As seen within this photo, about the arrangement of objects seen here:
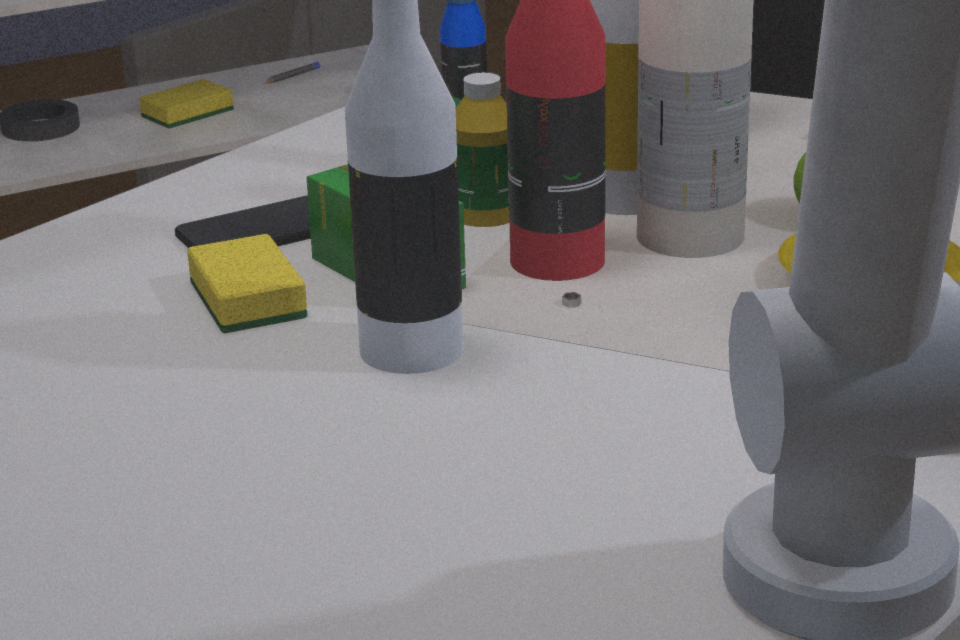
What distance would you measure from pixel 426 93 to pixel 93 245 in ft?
1.385

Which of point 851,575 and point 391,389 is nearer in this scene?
point 851,575

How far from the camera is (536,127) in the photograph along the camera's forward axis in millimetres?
1414

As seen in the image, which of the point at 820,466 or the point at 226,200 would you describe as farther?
the point at 226,200

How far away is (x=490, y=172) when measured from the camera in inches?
60.89

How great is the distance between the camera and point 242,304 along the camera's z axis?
139.4 cm

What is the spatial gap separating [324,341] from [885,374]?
52.2cm

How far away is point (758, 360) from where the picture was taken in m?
1.007

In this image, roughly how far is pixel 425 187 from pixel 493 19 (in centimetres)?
358.6

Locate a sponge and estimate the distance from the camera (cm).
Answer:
(247, 283), 140.6 cm

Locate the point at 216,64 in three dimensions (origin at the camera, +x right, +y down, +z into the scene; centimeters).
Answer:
(-42.8, -41.5, 304.6)

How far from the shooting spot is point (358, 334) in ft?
4.449

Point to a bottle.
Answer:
[483, 152]

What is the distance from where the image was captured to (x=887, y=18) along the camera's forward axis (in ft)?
2.822

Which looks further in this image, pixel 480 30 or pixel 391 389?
pixel 480 30

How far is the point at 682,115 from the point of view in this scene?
144.8 centimetres

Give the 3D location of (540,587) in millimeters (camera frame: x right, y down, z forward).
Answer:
(35, 155, 1087)

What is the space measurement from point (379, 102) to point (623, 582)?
0.371 meters

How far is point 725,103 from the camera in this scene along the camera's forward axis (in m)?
1.447
